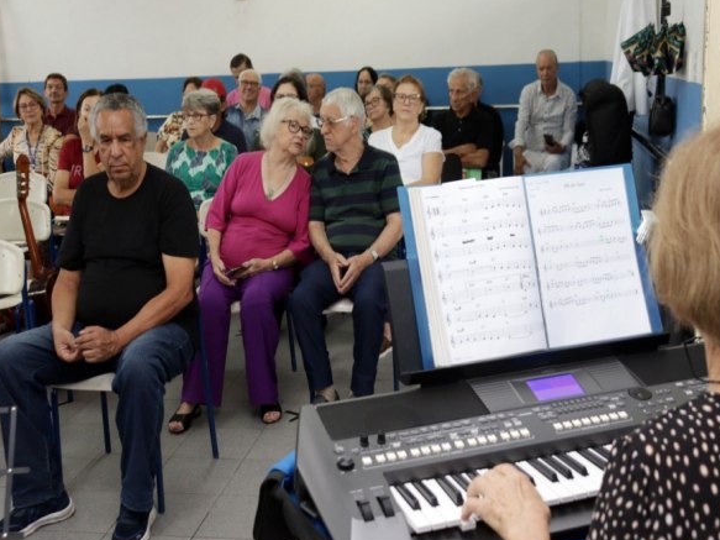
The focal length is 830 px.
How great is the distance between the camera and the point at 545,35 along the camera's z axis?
282 inches

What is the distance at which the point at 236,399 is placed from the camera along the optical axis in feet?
11.9

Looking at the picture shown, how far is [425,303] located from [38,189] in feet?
13.2

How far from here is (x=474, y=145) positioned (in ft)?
20.2

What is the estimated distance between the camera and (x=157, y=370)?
2.54m

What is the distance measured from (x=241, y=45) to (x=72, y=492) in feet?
18.8

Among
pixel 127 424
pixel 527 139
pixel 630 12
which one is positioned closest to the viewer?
pixel 127 424

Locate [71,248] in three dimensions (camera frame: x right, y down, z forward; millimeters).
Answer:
(-970, -70, 2799)

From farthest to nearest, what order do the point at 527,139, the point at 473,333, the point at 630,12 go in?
the point at 527,139 > the point at 630,12 > the point at 473,333

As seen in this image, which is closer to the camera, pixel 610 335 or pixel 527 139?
pixel 610 335

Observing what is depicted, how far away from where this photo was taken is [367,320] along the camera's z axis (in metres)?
3.28

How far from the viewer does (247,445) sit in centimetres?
315

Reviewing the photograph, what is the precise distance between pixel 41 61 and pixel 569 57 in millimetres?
5098

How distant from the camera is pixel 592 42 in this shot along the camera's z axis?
7.08 meters

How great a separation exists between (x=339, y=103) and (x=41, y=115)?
10.6 ft

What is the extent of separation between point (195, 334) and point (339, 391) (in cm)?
97

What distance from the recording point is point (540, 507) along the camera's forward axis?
1157 mm

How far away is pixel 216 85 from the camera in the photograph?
6.21 metres

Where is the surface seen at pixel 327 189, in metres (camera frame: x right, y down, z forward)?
(-0.14, -0.34, 3.56)

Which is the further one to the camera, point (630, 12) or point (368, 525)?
point (630, 12)

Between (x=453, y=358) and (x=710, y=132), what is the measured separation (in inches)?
27.6

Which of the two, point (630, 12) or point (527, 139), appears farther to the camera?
point (527, 139)

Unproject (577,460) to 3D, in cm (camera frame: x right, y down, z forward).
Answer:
(35, 31, 133)
